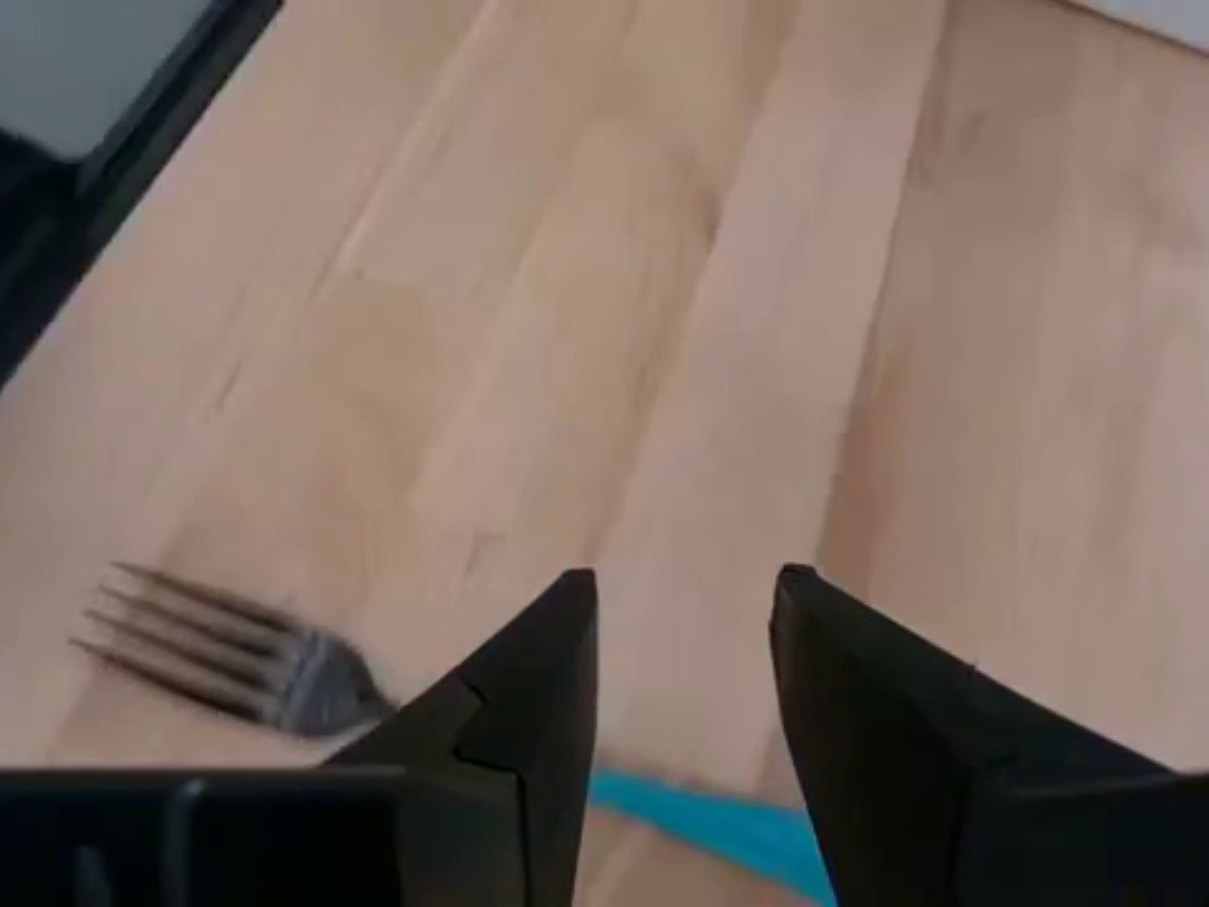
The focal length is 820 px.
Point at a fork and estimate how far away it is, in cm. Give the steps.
Location: (273, 668)
Endpoints: (218, 709), (259, 603)
Apparent span = √((259 − 218)² + (709 − 603)²) = 114 px
True span ≈ 2.2 cm
Depth = focal length × true span ÷ apparent span = 820 × 2.2 ÷ 114 = 15.8 cm
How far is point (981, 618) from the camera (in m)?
0.18
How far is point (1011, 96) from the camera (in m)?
0.25
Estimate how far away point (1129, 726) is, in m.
0.17
